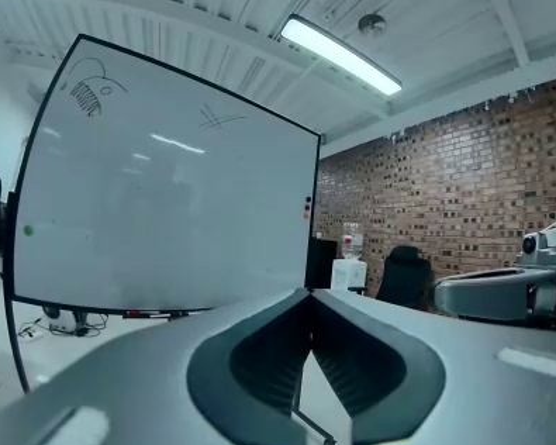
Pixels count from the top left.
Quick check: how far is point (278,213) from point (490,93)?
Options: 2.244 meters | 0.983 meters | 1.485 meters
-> 2.244 meters
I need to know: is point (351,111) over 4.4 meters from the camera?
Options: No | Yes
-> No
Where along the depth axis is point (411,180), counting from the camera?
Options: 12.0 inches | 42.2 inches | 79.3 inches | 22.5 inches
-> 79.3 inches
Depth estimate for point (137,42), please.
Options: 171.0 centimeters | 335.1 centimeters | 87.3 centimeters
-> 171.0 centimeters
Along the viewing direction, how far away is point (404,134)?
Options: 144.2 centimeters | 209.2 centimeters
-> 209.2 centimeters
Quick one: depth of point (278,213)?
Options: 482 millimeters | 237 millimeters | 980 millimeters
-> 980 millimeters
